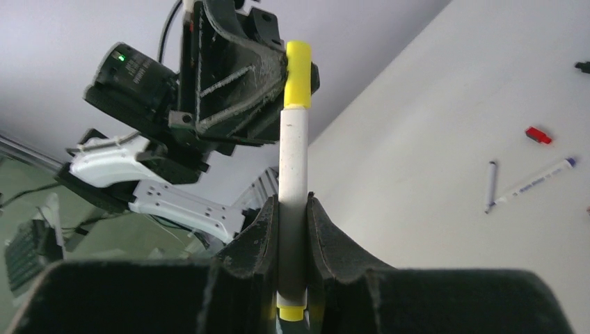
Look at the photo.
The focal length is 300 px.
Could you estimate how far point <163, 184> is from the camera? ~53cm
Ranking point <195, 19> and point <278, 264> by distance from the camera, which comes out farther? Point <195, 19>
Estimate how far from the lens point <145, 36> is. ~64cm
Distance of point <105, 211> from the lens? ~79cm
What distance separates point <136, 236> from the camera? ~87cm
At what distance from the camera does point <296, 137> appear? ~13cm
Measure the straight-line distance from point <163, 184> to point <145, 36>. ~34cm
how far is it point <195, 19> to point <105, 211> ~76cm
